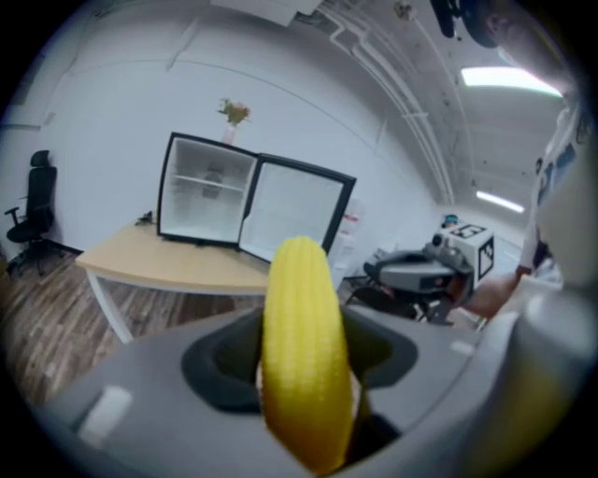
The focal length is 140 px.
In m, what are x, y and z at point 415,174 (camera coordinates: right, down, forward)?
(2.430, -1.371, 2.348)

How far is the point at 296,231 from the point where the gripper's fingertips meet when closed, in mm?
474

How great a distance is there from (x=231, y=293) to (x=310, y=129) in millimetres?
1626

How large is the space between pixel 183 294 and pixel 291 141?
1834mm

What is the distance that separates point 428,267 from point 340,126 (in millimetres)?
1883

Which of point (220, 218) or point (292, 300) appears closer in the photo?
point (292, 300)

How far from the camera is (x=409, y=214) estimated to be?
107.02 inches

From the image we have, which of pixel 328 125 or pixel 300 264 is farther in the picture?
pixel 328 125

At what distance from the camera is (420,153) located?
2.189 meters

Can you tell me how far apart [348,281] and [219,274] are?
2.437 m

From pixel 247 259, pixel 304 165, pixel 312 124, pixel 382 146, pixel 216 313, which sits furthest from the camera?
pixel 382 146

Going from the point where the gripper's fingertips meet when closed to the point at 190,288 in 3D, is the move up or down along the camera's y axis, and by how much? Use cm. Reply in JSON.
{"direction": "down", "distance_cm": 11.5}

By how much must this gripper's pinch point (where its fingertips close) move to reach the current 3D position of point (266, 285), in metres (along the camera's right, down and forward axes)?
(-0.142, 0.132, 0.424)

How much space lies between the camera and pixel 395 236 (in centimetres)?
272.6

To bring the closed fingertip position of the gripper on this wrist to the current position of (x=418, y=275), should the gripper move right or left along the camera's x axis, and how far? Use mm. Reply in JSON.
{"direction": "right", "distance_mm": 137}

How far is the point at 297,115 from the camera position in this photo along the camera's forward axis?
1.167 metres

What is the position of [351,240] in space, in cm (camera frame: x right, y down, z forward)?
(63.6, 2.2, 169.2)

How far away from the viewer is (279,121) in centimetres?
113.0

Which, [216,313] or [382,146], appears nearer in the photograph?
[216,313]

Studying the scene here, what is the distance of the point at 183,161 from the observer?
53.8 centimetres

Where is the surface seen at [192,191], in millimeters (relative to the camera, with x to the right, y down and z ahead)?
(-604, -264, 659)

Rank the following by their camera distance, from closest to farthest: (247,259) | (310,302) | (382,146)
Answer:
(310,302) → (247,259) → (382,146)

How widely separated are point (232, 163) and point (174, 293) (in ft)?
4.220

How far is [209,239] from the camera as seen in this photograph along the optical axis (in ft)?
2.025

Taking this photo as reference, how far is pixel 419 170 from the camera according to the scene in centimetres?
236.2

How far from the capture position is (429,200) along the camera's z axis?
3035mm

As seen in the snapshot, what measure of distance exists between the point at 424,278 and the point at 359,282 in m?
2.755
